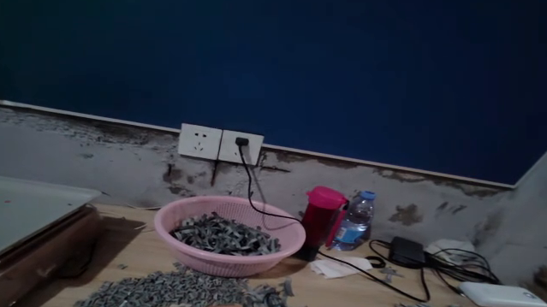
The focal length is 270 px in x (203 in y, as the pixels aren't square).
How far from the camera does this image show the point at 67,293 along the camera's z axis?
325 millimetres

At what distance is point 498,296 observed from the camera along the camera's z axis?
48.9 centimetres

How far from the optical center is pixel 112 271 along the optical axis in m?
0.39

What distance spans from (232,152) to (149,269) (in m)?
0.36

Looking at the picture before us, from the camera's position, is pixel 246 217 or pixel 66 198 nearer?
pixel 66 198

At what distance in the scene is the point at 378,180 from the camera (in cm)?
66.1

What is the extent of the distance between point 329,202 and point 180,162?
355mm

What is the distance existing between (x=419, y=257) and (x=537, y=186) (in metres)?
0.33

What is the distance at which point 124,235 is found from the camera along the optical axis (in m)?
0.51

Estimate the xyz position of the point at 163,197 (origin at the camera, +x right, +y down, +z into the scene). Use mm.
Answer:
(-279, 145, 653)

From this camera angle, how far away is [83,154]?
0.62 metres

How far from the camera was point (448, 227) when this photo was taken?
2.359ft

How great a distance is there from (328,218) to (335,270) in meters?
0.15

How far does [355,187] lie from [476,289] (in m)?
0.38

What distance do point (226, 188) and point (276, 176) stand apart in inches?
5.14

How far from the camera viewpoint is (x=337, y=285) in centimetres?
45.7

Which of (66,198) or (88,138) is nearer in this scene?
(66,198)

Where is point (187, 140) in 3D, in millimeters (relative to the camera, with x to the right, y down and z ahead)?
(-189, -34, 612)

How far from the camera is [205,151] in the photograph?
62.0cm

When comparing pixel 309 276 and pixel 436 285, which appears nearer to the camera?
pixel 309 276

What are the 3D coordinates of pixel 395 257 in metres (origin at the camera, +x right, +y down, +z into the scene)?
(0.291, 0.323, 0.591)
